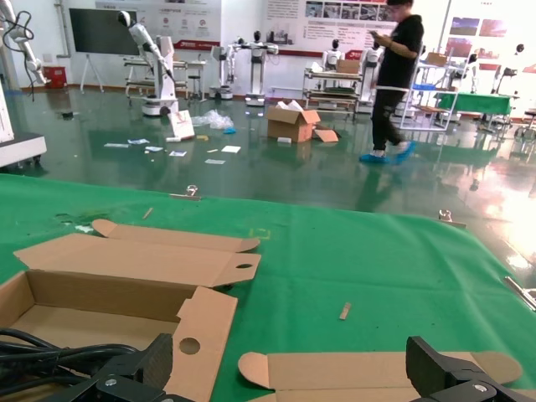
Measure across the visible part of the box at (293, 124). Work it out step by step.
Real size ≈ 55.4 cm
Edge pixels: (268, 122), (311, 127)
Apparent size = √((311 - 268)² + (127 - 122)²) = 43 px
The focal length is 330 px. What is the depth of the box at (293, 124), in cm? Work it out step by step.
Depth = focal length · real size / apparent size = 330 · 55.4 / 43 = 425.2 cm
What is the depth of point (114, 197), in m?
0.73
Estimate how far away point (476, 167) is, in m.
3.64
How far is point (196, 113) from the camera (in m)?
4.97
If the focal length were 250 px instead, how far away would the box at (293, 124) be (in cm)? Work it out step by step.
Depth = focal length · real size / apparent size = 250 · 55.4 / 43 = 322.1 cm
